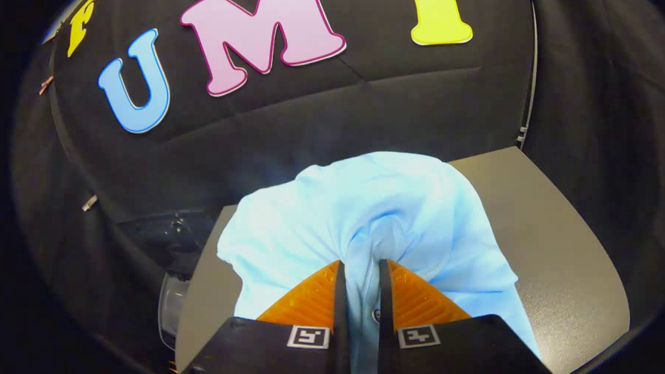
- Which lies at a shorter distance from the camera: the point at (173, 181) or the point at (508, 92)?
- the point at (508, 92)
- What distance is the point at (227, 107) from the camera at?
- ~0.551 m
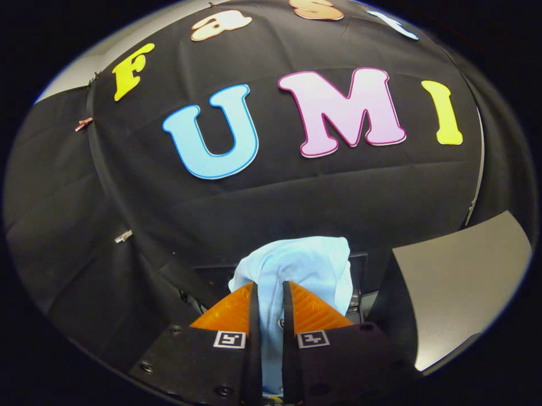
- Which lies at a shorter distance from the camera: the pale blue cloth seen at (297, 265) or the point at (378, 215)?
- the pale blue cloth seen at (297, 265)
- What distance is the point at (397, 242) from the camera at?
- ~0.626 m
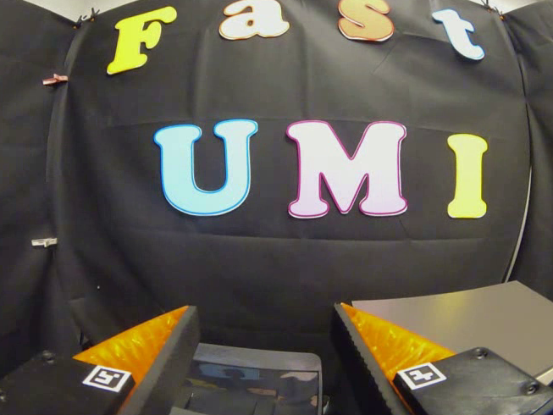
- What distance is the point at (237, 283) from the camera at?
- ~0.346 m
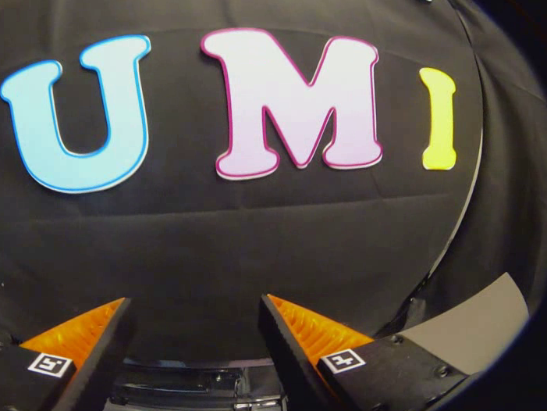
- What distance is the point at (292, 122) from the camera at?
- ~0.455 m
